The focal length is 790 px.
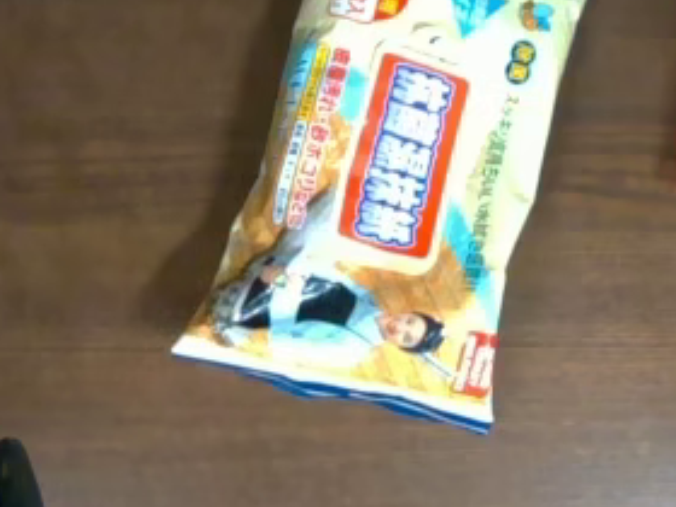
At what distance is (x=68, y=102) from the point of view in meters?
0.368

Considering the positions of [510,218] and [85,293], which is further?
[85,293]

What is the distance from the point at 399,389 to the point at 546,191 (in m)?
0.121

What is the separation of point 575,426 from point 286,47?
22.4cm

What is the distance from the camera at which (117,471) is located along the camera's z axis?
1.163 ft

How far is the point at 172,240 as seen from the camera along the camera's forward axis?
36.3 centimetres

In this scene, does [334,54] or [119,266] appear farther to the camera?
[119,266]

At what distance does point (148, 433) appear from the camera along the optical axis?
0.356 metres

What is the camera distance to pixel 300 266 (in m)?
0.325

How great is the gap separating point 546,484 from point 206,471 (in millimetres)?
152

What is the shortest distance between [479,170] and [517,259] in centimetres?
5.3

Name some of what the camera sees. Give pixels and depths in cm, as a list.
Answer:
- yellow snack packet (392, 216): 33.2 cm

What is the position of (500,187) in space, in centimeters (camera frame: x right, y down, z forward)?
(7.2, -2.9, 34.0)

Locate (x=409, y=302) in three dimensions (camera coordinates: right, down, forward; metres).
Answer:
(0.030, 0.020, 0.326)

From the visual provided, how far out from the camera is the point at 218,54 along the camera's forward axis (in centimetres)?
37.1

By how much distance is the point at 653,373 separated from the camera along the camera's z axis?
14.25 inches

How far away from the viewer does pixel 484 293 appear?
329 mm
